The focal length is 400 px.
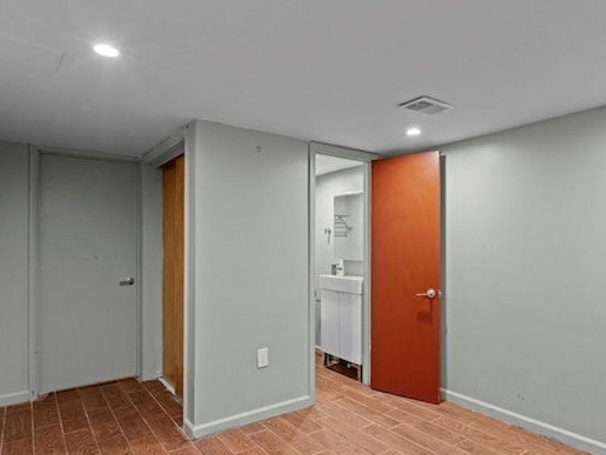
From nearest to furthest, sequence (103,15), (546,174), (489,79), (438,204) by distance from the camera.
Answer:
(103,15) → (489,79) → (546,174) → (438,204)

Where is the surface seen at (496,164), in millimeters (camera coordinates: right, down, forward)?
(1520, -485, 3128)

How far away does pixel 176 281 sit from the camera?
357 cm

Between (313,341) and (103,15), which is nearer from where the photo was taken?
(103,15)

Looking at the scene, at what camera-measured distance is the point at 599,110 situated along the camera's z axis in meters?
2.53

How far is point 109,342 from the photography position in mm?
4032

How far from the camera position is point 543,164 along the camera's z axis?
2830 mm

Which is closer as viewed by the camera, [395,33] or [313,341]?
[395,33]

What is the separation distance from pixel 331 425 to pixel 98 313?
2.52m

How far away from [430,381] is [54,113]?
3435mm

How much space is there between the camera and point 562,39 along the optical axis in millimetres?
1730

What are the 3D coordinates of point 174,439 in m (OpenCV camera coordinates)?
(-0.89, 1.47, 2.77)

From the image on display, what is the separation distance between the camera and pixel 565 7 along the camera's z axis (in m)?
1.51

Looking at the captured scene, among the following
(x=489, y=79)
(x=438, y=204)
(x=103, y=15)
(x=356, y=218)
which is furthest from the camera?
(x=356, y=218)

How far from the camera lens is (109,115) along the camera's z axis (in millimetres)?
2808

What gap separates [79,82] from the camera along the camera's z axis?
226cm

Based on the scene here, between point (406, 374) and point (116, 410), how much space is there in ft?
8.06

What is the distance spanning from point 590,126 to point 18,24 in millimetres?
3109

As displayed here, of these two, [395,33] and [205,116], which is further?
[205,116]

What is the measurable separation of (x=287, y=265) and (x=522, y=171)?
6.32 feet

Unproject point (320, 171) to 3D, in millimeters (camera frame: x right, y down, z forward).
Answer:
(220, -665, 4960)

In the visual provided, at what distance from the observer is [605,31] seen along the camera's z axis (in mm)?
1663

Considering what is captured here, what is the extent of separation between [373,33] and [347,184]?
3.06m
